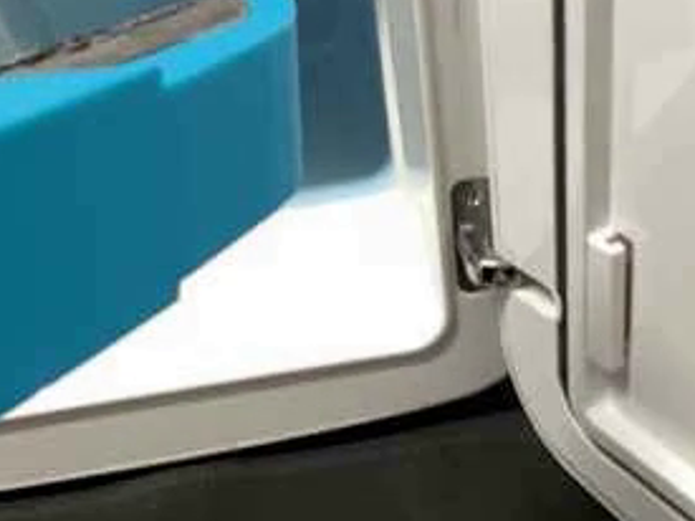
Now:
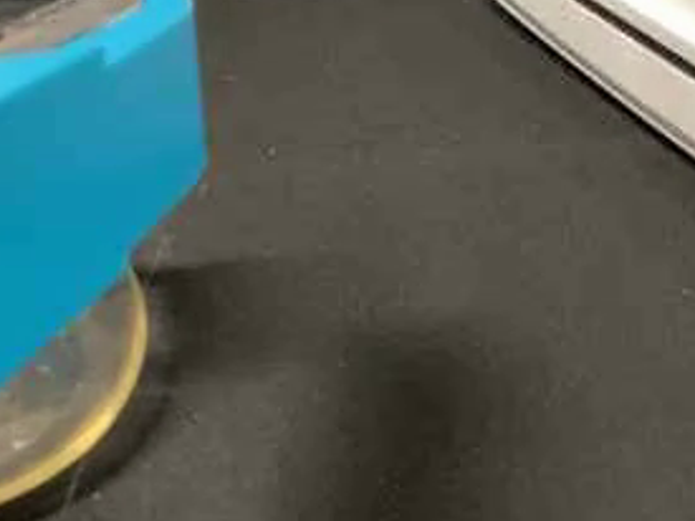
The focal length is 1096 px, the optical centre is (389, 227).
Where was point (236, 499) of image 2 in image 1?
out of view
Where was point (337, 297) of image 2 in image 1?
out of view
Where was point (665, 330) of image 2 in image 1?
out of view
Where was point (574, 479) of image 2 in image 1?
out of view
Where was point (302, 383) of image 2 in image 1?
out of view
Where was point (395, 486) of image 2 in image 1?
out of view
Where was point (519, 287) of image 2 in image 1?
out of view
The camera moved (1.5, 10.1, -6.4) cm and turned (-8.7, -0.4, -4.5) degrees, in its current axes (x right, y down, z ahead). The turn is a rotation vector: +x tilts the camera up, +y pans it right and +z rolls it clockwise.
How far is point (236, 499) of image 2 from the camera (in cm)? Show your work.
Match in image 1: out of view, so can't triangulate
Depth by eye: about 22.8 cm
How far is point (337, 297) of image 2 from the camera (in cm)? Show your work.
Match in image 1: out of view, so can't triangulate
Depth by eye: about 27.0 cm
